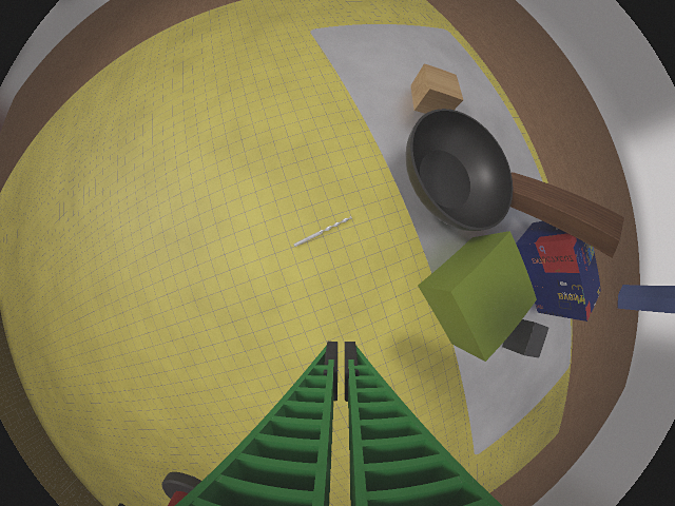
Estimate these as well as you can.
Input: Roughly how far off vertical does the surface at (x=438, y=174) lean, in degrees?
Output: 90 degrees
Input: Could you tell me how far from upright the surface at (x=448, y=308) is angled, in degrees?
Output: 0 degrees
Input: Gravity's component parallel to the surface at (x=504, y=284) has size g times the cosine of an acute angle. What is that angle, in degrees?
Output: 90 degrees
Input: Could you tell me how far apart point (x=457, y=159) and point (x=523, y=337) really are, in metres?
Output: 0.20m
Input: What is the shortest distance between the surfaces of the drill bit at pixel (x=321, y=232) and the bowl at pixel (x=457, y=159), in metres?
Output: 0.06m
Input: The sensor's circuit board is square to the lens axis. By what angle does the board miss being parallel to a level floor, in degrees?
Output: 7 degrees
